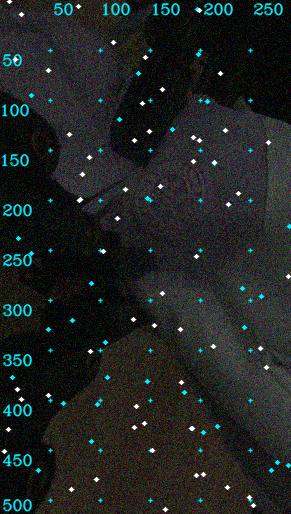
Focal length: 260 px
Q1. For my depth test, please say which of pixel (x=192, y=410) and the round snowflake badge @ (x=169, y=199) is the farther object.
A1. Pixel (x=192, y=410)

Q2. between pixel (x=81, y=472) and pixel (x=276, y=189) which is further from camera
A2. Pixel (x=81, y=472)

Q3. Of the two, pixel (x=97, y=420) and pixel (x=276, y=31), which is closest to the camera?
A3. Pixel (x=276, y=31)

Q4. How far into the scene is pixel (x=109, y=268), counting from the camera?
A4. 7.5 cm

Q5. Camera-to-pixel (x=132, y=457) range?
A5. 25.0 cm

